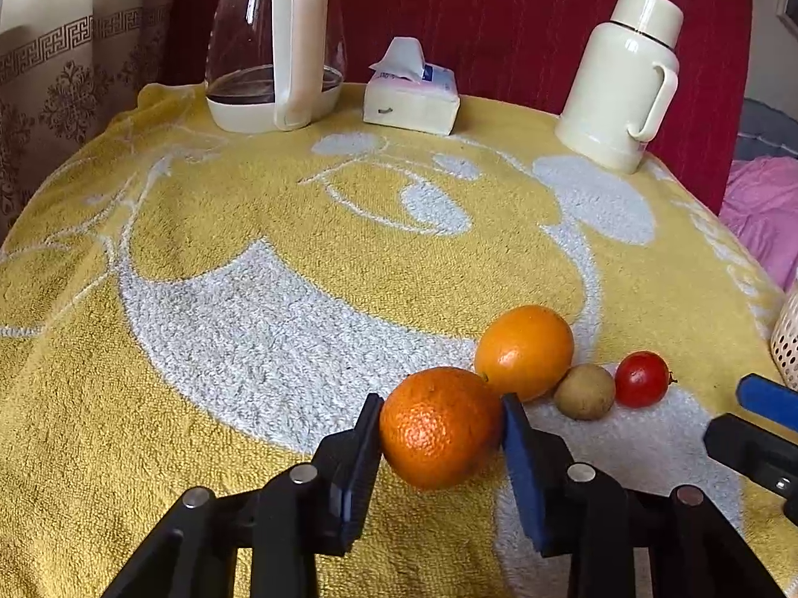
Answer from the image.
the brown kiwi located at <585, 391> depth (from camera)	14 cm
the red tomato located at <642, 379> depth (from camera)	15 cm
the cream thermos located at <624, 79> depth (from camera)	33 cm
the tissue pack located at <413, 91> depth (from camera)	31 cm
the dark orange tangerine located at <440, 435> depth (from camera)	10 cm
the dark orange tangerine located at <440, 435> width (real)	4 cm
